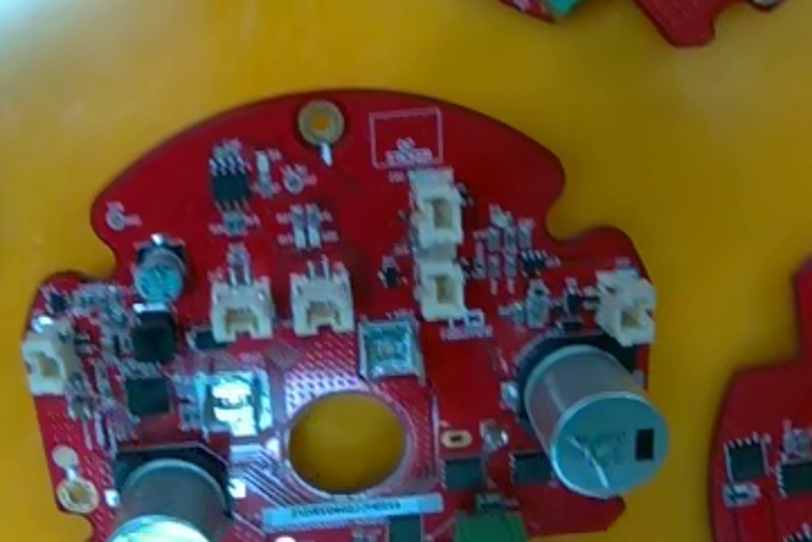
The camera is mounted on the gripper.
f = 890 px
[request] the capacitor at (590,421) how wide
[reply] 15mm
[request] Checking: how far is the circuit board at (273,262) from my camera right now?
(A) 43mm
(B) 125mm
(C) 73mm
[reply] (B)
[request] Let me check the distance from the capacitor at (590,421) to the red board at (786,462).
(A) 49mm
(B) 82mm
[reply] (A)
